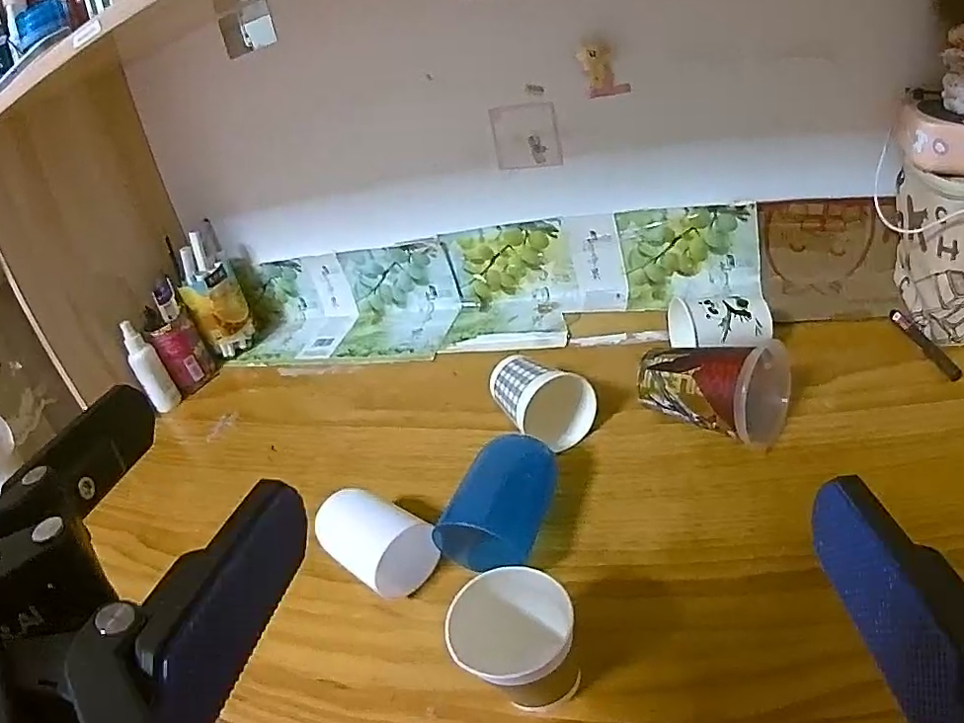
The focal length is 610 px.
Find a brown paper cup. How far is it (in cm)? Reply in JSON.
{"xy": [514, 637], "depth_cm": 28.8}
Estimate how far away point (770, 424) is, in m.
0.46
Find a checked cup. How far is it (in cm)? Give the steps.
Position in the image: (543, 402)
Edges: (491, 370), (591, 428)
Size in the image = sqrt((591 - 491)^2 + (428 - 370)^2) = 116 px
Physical size ≈ 10.2 cm
Depth = focal length * physical size / size in the image = 610 * 10.2 / 116 = 53.6 cm
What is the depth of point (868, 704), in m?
0.27
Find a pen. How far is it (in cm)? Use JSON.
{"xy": [928, 346], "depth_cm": 50.0}
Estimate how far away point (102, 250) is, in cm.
62.5
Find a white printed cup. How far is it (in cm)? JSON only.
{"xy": [718, 321], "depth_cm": 53.1}
